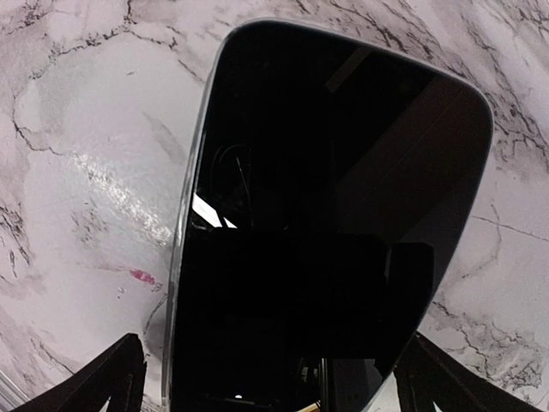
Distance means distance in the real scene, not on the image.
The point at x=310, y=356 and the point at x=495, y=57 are 124 mm apart.
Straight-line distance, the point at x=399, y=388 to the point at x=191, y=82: 125 mm.
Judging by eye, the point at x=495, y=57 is 74 mm from the camera.
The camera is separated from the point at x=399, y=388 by 86 mm.
